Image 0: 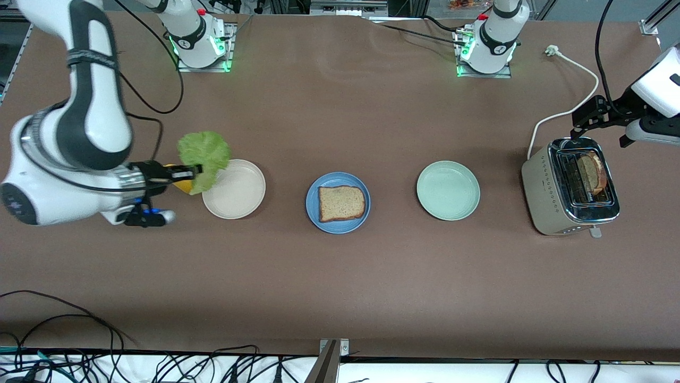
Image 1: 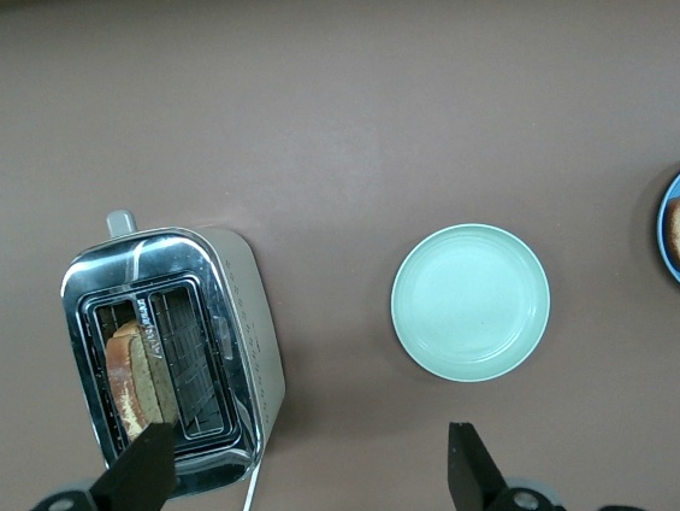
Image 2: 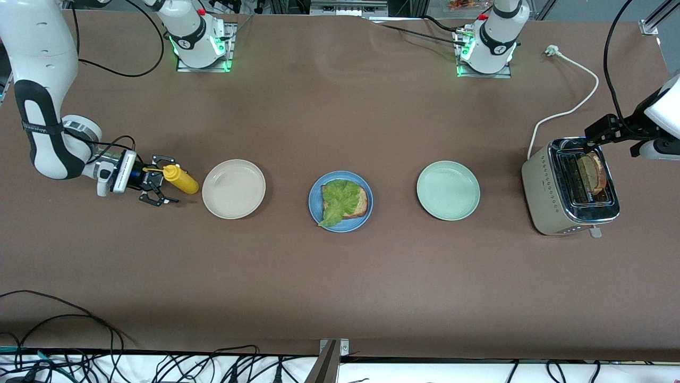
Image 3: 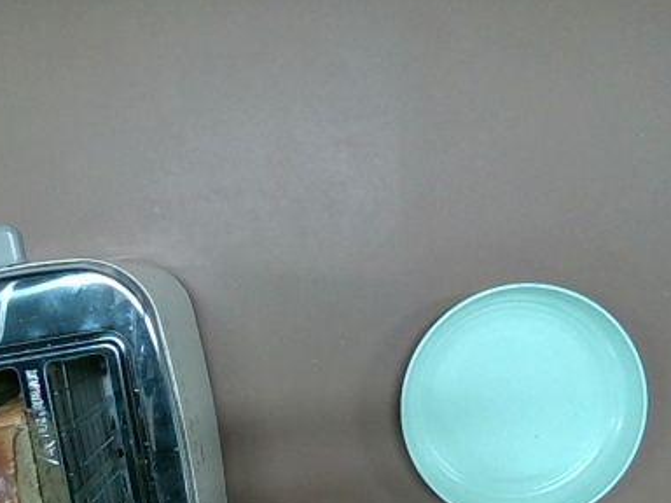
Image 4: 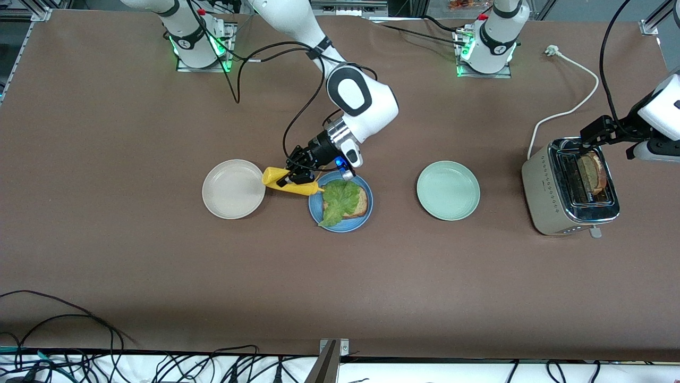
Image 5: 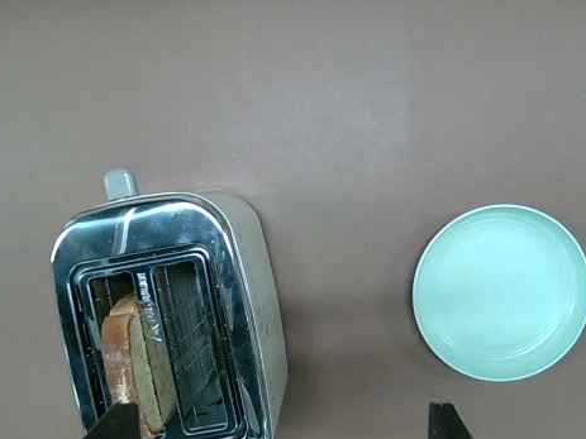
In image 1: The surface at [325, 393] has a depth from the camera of 609 mm.
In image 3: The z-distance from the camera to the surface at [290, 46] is 565 mm.
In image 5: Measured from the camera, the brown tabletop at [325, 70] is 551 mm away.
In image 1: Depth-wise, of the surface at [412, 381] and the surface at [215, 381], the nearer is the surface at [215, 381].
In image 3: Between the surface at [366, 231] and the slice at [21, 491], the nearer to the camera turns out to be the slice at [21, 491].
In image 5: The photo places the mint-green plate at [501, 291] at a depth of 544 mm.
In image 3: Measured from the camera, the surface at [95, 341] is 367 mm away.
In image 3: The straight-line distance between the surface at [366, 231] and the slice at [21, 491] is 334 mm.
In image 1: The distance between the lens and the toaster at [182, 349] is 464 mm.
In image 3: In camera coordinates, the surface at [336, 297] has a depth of 562 mm.
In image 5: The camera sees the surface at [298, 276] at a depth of 565 mm.
